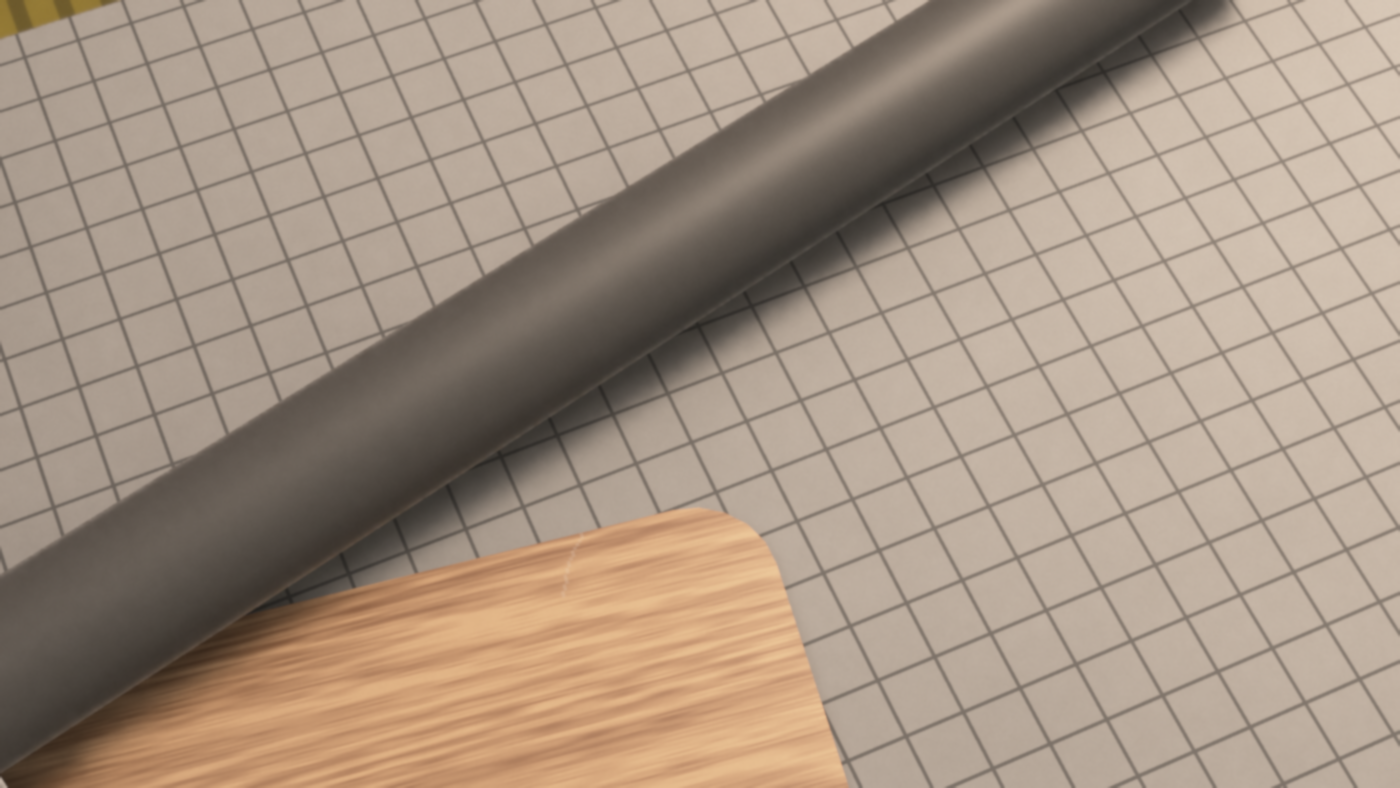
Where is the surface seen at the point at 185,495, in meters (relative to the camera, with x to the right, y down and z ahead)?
(-0.077, 0.015, 0.324)

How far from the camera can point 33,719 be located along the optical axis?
1.033 ft

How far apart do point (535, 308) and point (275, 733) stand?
7.7 centimetres

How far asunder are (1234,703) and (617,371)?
0.364ft

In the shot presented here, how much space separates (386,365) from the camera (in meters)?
0.335

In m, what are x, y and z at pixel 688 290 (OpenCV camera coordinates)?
(-0.002, -0.017, 0.350)

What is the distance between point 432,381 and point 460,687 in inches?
1.88

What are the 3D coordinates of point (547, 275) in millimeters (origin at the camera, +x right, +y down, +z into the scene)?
(-24, -19, 343)

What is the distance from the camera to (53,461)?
35.5 centimetres

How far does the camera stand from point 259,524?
12.76 inches

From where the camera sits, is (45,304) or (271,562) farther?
(45,304)

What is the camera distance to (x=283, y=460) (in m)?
0.327

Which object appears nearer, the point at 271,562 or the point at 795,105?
the point at 271,562

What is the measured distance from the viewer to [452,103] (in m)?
0.391

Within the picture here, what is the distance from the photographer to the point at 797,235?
1.176 ft

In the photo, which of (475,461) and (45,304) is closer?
(475,461)

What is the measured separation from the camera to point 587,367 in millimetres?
345

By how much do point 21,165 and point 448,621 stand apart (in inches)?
4.63

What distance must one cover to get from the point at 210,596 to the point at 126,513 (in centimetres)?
1.8

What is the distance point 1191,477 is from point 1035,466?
0.084ft

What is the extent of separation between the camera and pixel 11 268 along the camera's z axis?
1.223 feet
